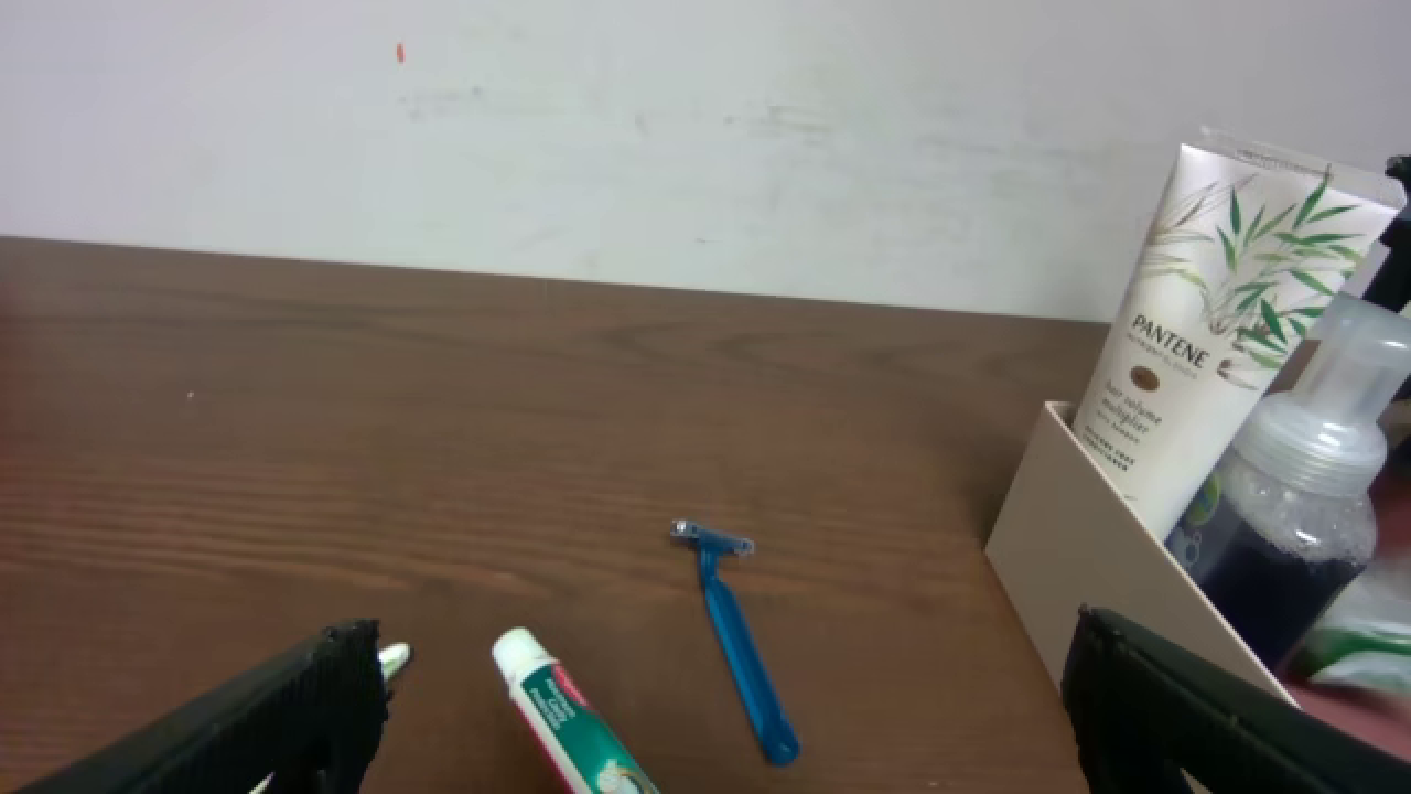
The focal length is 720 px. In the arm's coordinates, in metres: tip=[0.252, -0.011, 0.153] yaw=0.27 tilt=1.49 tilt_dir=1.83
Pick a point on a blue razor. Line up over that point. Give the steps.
Blue razor: pixel (713, 543)
Going straight down, the gripper lands: below the image
Error right in the image ~ 0.021 m
Error up in the image ~ 0.200 m
Image right, in the arm's axes = (cos(yaw), sin(yaw)) = (cos(0.27), sin(0.27)) = (0.964, 0.267)
Image up, in the arm's axes = (-sin(yaw), cos(yaw)) = (-0.267, 0.964)
Move = error right * image right + error up * image up = 0.021 * (0.964, 0.267) + 0.200 * (-0.267, 0.964) = (-0.033, 0.198) m
New position = tip + move = (0.252, -0.011) + (-0.033, 0.198) = (0.219, 0.187) m
Length of the move = sqrt((-0.033)**2 + 0.198**2) = 0.201 m
Lined up to begin with (within 0.02 m)? 0.201 >= 0.02, so no
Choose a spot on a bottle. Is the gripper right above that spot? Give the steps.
Bottle: pixel (1271, 541)
Going straight down, the gripper lands: below the image
Error right in the image ~ 0.213 m
Error up in the image ~ 0.129 m
Image right, in the arm's axes = (cos(yaw), sin(yaw)) = (cos(0.27), sin(0.27)) = (0.964, 0.267)
Image up, in the arm's axes = (-sin(yaw), cos(yaw)) = (-0.267, 0.964)
Move = error right * image right + error up * image up = 0.213 * (0.964, 0.267) + 0.129 * (-0.267, 0.964) = (0.171, 0.181) m
New position = tip + move = (0.252, -0.011) + (0.171, 0.181) = (0.423, 0.170) m
Length of the move = sqrt(0.171**2 + 0.181**2) = 0.249 m
Lined up (within 0.02 m)? 0.249 >= 0.02, so no
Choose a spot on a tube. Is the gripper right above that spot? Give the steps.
Tube: pixel (1271, 219)
Going straight down, the gripper lands: below the image
Error right in the image ~ 0.181 m
Error up in the image ~ 0.165 m
Image right, in the arm's axes = (cos(yaw), sin(yaw)) = (cos(0.27), sin(0.27)) = (0.964, 0.267)
Image up, in the arm's axes = (-sin(yaw), cos(yaw)) = (-0.267, 0.964)
Move = error right * image right + error up * image up = 0.181 * (0.964, 0.267) + 0.165 * (-0.267, 0.964) = (0.130, 0.207) m
New position = tip + move = (0.252, -0.011) + (0.130, 0.207) = (0.382, 0.196) m
Length of the move = sqrt(0.130**2 + 0.207**2) = 0.244 m
Lined up (within 0.02 m)? 0.244 >= 0.02, so no
